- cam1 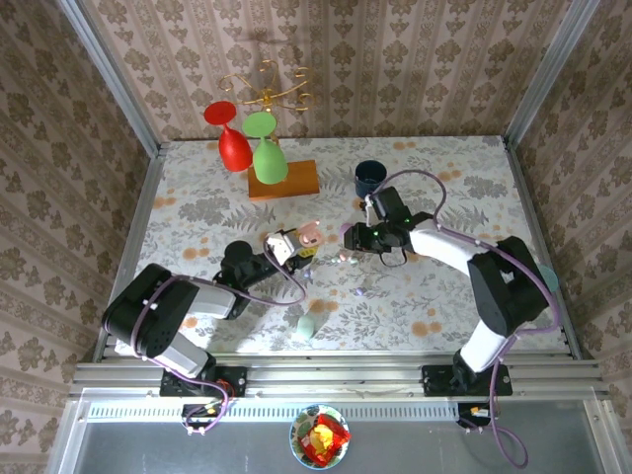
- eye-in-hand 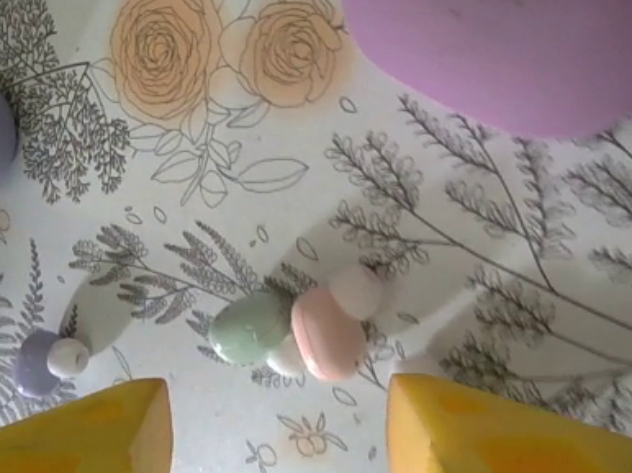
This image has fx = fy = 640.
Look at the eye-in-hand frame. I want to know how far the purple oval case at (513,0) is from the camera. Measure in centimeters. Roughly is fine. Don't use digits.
Eleven centimetres
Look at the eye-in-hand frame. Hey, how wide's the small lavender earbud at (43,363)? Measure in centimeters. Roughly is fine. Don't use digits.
Two centimetres
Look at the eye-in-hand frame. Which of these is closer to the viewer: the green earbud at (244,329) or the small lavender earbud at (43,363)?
The green earbud
